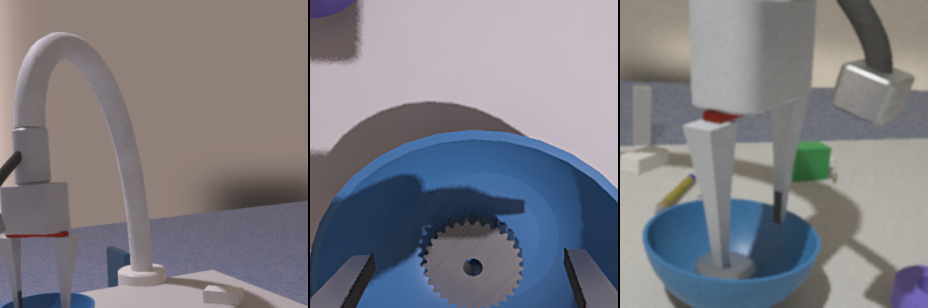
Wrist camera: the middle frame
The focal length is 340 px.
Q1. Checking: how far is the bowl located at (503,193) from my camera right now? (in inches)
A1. about 6.3 inches

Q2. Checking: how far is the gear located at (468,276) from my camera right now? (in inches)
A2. about 6.4 inches

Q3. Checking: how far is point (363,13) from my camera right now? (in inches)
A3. about 5.9 inches

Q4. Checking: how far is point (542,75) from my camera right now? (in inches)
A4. about 5.7 inches

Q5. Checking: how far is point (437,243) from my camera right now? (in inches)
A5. about 6.3 inches

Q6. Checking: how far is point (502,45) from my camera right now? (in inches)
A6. about 5.7 inches

